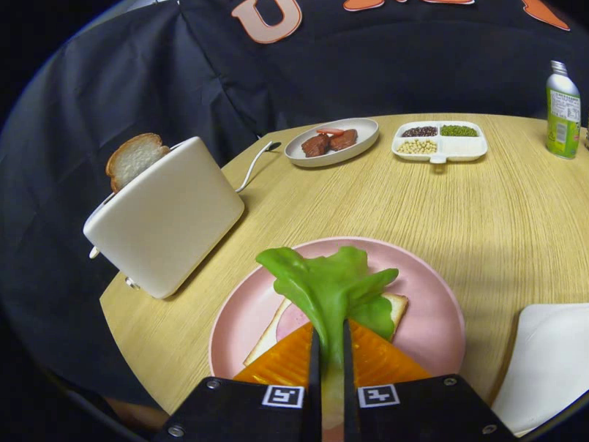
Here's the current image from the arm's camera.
Which is closest to the camera between the orange cheese slice at 285,359 and the leafy greens at 330,285?
A. the orange cheese slice
B. the leafy greens
Answer: A
How much more distant from the viewpoint is the round wooden table at 516,209 than the pink plate at 435,312?
A. 8 cm
B. 2 cm
C. 4 cm
D. 1 cm
Answer: C
How far does the surface at 494,176 lie from the point of view of this shot?
A. 12 cm
B. 22 cm
Answer: B
